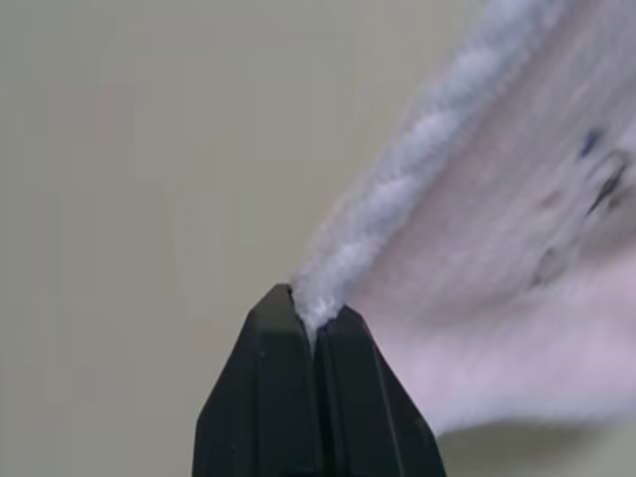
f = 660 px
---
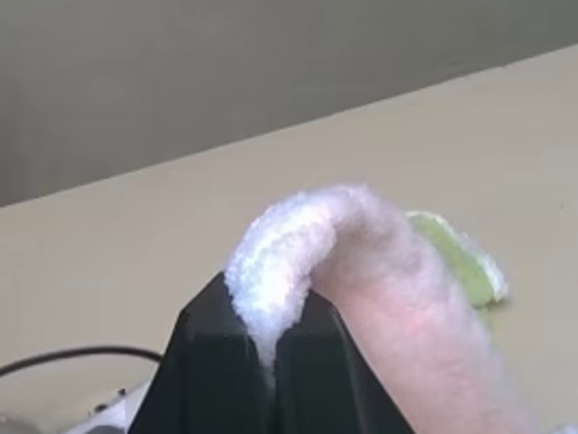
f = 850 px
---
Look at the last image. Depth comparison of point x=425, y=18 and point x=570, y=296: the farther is point x=425, y=18.
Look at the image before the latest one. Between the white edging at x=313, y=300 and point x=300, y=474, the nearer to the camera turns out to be point x=300, y=474.
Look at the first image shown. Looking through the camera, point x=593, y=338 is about 20.4 cm away.
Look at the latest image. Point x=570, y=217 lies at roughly 65.4 cm from the camera.
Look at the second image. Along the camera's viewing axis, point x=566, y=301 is 58.8 cm out.
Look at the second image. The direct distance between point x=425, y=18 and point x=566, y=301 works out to 81.4 cm.
